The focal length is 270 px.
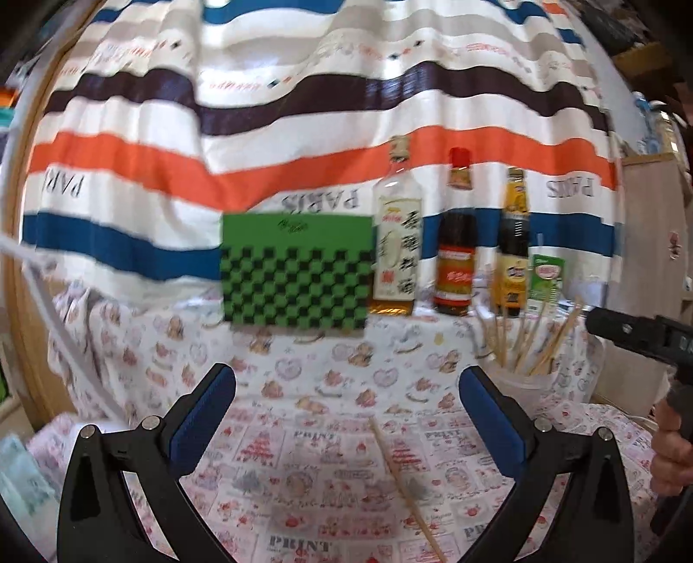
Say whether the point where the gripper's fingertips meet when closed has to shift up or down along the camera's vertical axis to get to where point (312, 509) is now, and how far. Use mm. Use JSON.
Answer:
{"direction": "down", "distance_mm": 174}

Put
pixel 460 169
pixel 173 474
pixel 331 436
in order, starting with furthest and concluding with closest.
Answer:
pixel 460 169 → pixel 331 436 → pixel 173 474

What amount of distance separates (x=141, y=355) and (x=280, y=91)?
459mm

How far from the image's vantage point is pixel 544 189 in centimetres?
37.1

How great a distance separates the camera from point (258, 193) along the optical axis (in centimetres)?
34.5

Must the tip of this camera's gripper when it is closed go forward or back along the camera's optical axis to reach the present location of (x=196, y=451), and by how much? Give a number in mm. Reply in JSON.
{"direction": "back", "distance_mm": 65}

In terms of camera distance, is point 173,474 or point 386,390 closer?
point 173,474

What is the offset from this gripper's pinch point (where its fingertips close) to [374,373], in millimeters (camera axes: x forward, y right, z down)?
(215, 40, 80)

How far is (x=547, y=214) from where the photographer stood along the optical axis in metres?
0.381

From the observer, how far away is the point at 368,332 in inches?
13.10

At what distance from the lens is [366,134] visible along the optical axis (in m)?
0.376

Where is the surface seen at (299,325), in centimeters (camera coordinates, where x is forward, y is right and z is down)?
(30.3, -5.2, 4.1)

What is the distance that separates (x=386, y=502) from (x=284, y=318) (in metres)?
0.232

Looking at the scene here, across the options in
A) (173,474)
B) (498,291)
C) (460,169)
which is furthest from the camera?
(498,291)

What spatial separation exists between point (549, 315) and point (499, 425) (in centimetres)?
43.2

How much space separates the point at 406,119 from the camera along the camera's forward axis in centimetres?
35.1

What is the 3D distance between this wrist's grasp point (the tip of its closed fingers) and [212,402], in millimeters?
68

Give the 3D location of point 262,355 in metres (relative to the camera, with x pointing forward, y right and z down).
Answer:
(0.327, -0.107, 0.086)

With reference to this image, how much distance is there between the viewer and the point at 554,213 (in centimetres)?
37.7

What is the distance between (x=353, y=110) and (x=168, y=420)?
1.372 feet

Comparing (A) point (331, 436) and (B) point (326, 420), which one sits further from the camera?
(B) point (326, 420)

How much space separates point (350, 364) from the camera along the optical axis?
34.0 centimetres

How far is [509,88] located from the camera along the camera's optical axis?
0.987 feet

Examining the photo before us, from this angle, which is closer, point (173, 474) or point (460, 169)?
point (173, 474)

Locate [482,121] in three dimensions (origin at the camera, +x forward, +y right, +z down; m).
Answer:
(0.330, 0.226, -0.275)

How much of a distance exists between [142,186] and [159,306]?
0.572 ft

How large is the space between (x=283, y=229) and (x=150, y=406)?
1.259 feet
